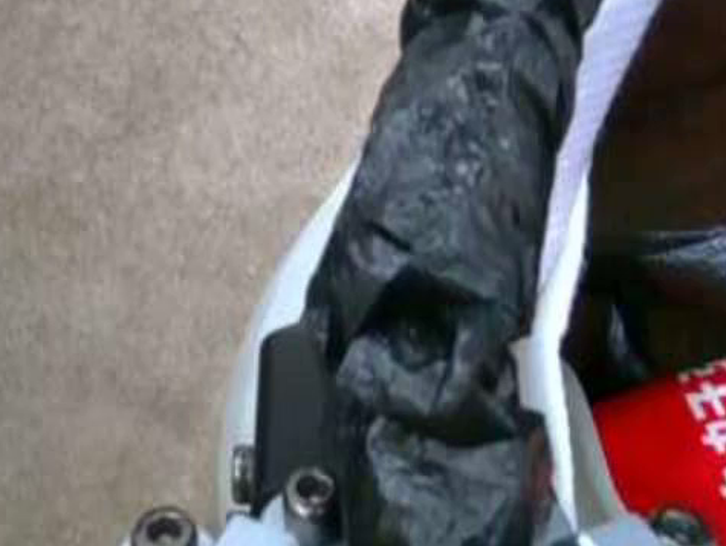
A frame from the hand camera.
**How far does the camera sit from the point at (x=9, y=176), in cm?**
48.5 cm

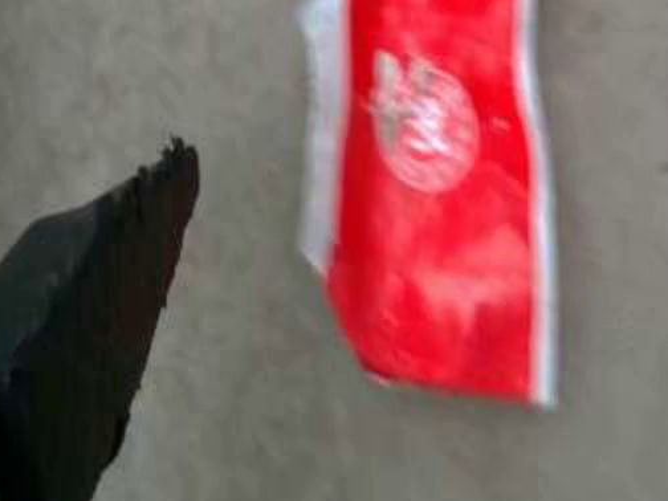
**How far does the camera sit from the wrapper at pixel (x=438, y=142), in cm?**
24.6 cm

